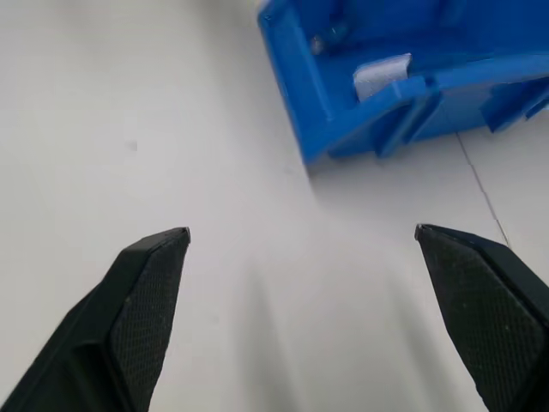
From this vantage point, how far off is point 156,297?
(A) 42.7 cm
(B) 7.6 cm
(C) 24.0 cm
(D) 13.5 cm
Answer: (B)
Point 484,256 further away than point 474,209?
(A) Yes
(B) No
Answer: (B)
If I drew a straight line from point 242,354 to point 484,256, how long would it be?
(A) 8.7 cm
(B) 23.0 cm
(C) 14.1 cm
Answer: (C)
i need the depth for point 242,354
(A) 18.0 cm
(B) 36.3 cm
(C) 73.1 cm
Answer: (A)
